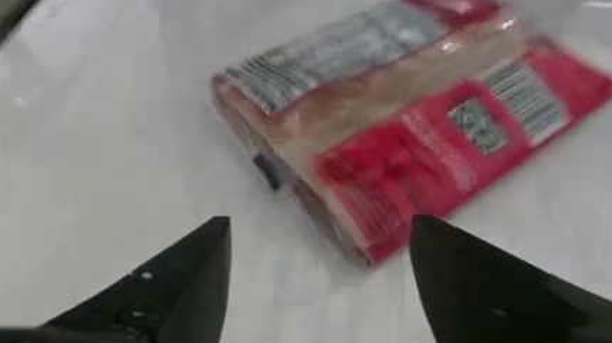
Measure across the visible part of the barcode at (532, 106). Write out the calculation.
Physical span ≈ 3.5 cm
Opposite edges: (503, 67), (554, 134)
Span in pixels = sqrt((554 - 503)^2 + (134 - 67)^2) = 84 px
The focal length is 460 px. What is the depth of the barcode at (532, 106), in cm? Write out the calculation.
Depth = focal length * physical span / span in pixels = 460 * 3.5 / 84 = 19.2 cm
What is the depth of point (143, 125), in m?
0.193
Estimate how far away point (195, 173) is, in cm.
17.9
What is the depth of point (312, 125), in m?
0.173
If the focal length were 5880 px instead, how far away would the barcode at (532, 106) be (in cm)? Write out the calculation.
Depth = focal length * physical span / span in pixels = 5880 * 3.5 / 84 = 245.0 cm
